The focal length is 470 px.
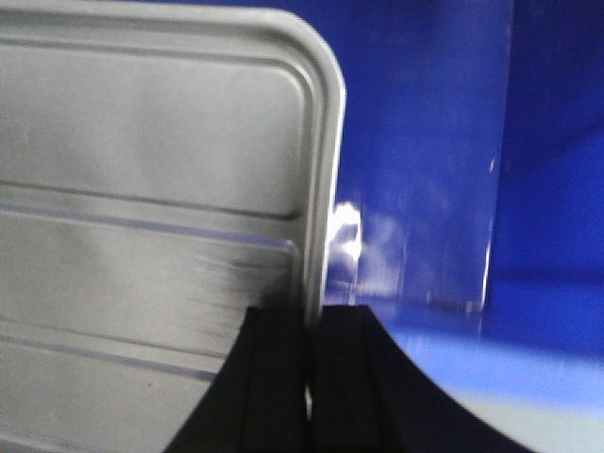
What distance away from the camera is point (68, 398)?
13.9 cm

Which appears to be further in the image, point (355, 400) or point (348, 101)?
point (348, 101)

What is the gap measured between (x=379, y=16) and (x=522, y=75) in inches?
4.61

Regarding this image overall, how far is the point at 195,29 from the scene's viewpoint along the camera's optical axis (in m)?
0.106

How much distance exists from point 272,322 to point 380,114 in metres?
0.289

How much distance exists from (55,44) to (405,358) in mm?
113

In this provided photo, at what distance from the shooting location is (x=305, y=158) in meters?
0.113

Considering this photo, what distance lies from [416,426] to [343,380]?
19 millimetres

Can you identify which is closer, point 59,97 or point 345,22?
point 59,97

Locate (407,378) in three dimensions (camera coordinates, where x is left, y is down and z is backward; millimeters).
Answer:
(-18, 28, -78)

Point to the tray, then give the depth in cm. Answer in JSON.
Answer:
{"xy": [142, 189], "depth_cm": 12.4}

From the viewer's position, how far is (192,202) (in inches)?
4.80

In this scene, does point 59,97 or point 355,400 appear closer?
point 355,400

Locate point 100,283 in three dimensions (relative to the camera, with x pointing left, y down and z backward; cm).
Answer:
(5.6, 2.0, -13.0)

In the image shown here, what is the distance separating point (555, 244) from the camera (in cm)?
26.9

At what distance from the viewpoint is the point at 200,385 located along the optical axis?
13.1 centimetres

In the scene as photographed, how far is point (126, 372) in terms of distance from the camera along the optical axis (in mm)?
133

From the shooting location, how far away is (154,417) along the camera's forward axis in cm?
13.4
